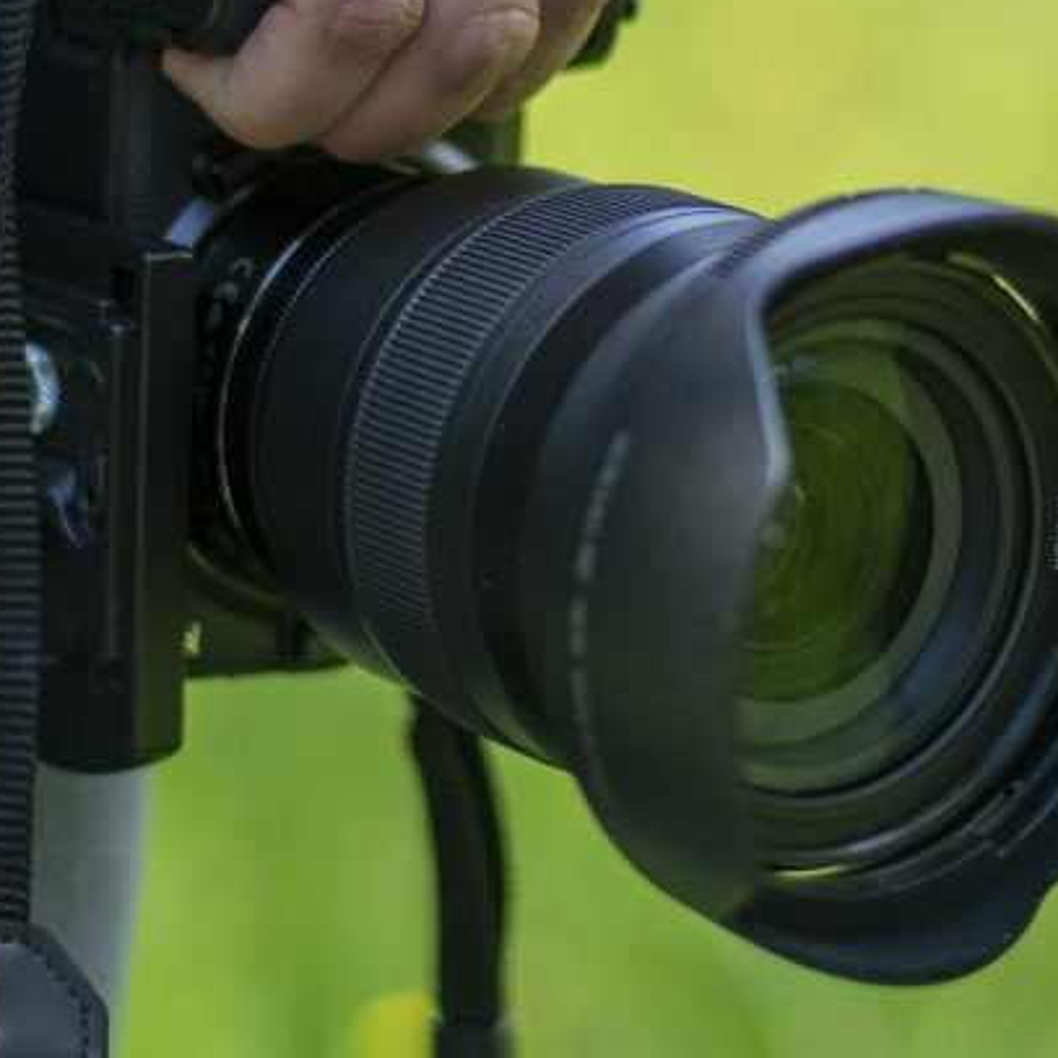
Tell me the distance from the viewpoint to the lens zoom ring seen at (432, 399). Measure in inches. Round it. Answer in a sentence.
From the viewpoint of this photo, the lens zoom ring seen at (432, 399) is 25 in away.
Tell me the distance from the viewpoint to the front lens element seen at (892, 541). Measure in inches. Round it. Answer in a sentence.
From the viewpoint of this photo, the front lens element seen at (892, 541) is 25 in away.
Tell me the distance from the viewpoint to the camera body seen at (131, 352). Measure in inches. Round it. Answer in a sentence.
From the viewpoint of this photo, the camera body seen at (131, 352) is 26 in away.
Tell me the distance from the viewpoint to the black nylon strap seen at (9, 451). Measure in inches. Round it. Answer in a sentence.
From the viewpoint of this photo, the black nylon strap seen at (9, 451) is 25 in away.
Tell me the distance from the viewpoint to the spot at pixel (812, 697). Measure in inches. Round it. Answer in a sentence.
From the viewpoint of this photo, the spot at pixel (812, 697) is 25 in away.
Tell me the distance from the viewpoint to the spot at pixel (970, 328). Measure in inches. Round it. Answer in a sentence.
From the viewpoint of this photo, the spot at pixel (970, 328) is 25 in away.
